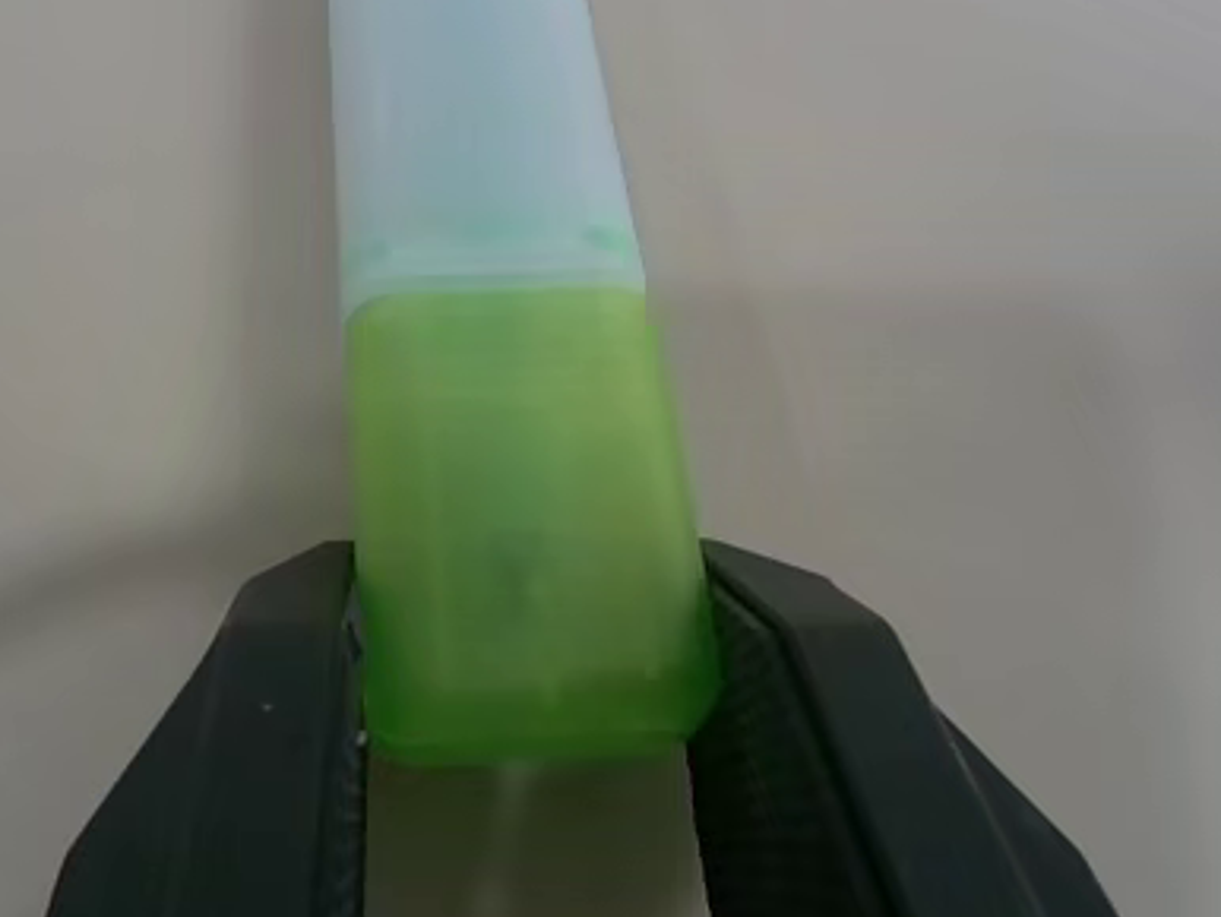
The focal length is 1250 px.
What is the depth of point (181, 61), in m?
0.122
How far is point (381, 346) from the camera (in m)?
0.098
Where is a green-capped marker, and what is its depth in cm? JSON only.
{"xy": [529, 564], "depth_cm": 8.7}
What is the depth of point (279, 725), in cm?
6.9
